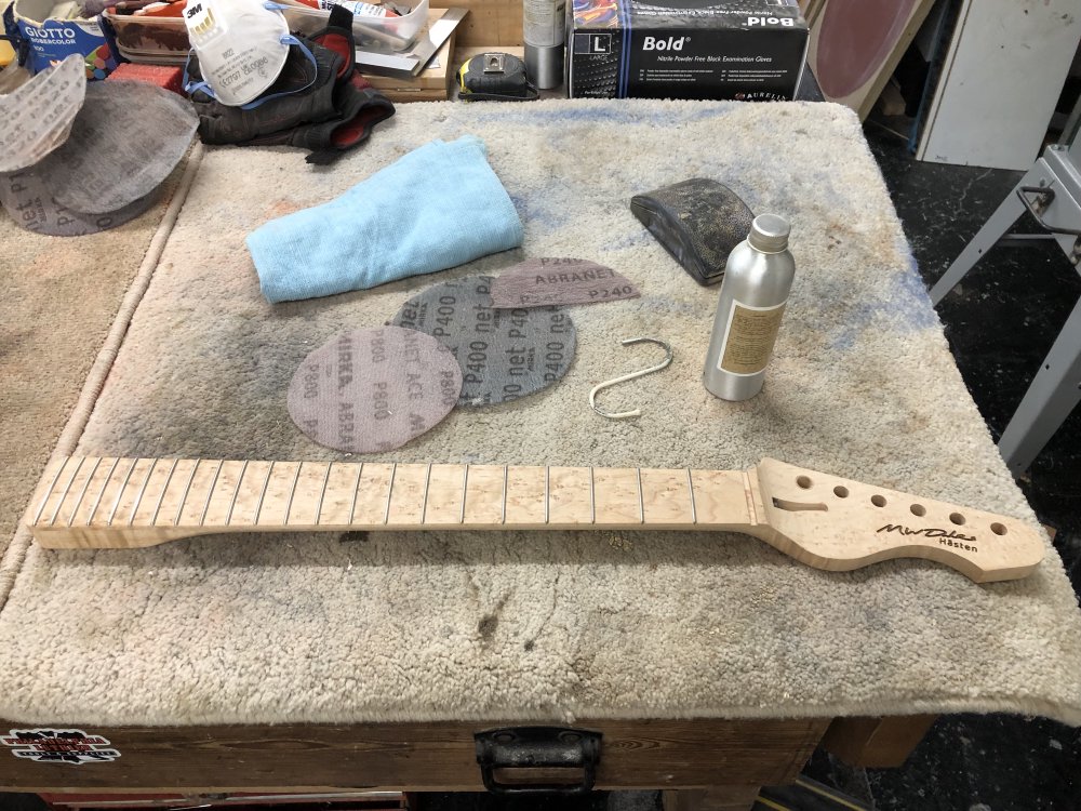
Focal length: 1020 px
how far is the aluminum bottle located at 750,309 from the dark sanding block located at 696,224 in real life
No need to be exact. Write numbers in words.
seventeen centimetres
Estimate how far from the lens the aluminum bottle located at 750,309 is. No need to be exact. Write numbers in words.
seventy-one centimetres
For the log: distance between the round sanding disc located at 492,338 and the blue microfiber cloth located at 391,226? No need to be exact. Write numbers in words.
fifteen centimetres
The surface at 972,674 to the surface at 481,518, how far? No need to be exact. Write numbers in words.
thirty-two centimetres
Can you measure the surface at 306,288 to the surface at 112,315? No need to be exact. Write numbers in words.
sixteen centimetres
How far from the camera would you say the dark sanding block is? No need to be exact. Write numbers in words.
eighty-five centimetres
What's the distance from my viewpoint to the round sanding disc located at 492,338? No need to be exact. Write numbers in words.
eighty-one centimetres
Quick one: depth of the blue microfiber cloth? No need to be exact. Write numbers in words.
eighty-eight centimetres
